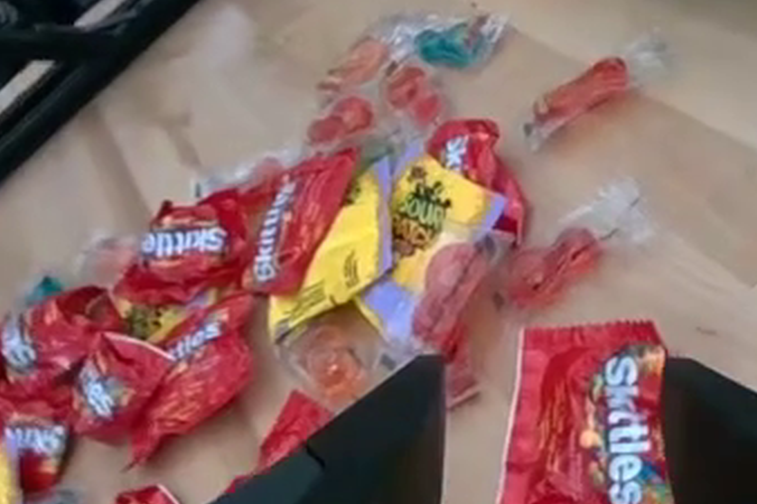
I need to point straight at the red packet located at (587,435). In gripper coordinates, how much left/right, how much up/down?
right: 2.3 centimeters / down: 8.7 centimeters
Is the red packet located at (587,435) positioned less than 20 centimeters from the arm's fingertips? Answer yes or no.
yes
